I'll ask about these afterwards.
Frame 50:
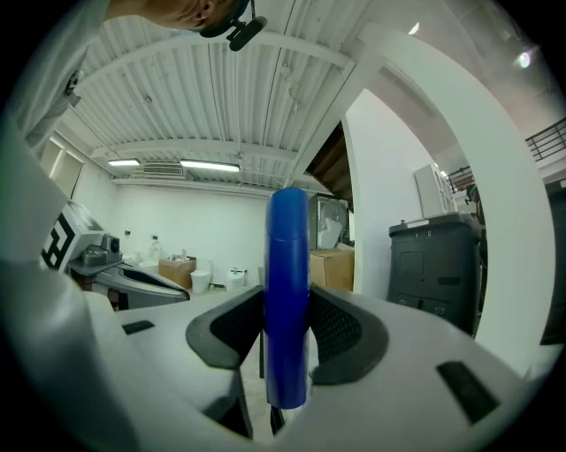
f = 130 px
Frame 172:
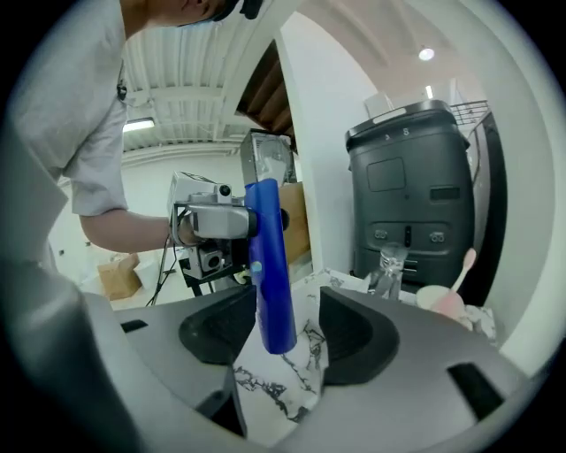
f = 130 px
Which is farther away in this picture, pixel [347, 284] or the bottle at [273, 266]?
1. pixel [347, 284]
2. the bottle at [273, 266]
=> 1
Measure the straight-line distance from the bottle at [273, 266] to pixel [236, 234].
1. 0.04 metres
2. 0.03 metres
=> 1
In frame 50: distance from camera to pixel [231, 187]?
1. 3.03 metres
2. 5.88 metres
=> 1
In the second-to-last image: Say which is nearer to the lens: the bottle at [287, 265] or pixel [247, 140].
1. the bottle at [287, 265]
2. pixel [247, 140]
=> 1
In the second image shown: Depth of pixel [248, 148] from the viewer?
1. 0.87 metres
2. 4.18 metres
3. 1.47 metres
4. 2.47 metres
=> 3
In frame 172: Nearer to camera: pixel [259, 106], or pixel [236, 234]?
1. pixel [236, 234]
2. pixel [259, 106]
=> 1
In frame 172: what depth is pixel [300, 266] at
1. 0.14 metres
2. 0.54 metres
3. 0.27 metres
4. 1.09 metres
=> 4
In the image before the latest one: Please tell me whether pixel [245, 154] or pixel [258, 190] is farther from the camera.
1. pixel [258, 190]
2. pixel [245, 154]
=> 1
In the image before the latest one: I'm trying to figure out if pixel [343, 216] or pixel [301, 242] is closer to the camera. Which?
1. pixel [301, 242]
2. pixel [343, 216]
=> 1
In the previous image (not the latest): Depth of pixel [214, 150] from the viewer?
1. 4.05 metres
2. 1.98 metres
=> 2
